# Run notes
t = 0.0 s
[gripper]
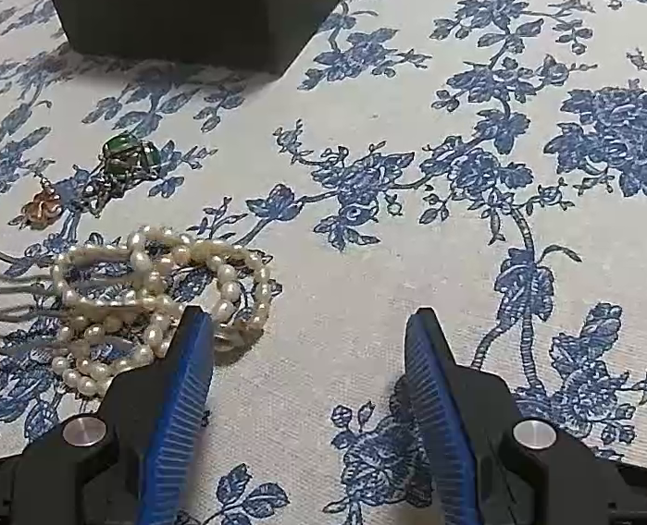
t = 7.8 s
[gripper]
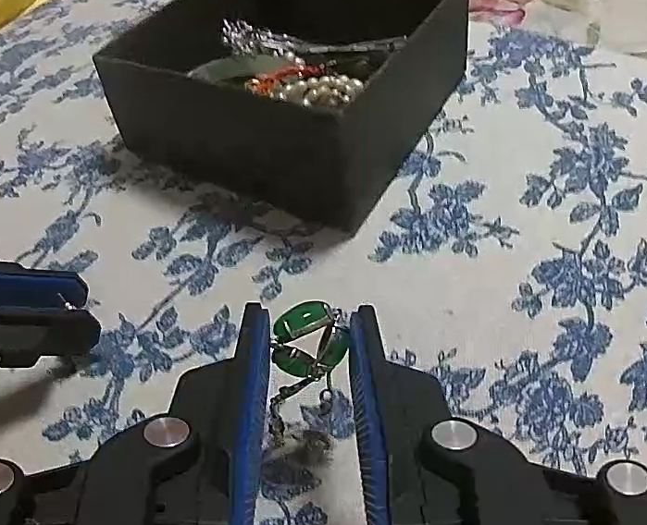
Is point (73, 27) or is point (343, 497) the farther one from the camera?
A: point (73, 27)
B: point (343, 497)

A

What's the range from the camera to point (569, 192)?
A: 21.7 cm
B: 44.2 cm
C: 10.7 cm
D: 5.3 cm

A

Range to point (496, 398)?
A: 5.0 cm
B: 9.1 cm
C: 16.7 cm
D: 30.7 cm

C

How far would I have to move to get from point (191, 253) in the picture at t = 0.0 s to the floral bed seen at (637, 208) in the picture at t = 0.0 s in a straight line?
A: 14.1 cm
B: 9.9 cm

A

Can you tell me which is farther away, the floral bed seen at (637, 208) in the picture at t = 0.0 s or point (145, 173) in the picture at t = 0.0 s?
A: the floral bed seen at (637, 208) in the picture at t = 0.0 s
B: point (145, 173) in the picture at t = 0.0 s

B

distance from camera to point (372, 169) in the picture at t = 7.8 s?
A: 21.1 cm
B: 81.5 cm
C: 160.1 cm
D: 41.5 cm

A

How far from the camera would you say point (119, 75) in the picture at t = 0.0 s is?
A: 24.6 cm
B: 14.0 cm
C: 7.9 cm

A

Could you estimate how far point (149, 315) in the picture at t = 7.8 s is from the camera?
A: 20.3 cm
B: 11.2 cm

A

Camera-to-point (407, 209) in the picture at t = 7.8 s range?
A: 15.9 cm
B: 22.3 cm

B

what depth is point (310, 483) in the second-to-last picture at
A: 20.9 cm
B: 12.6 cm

B

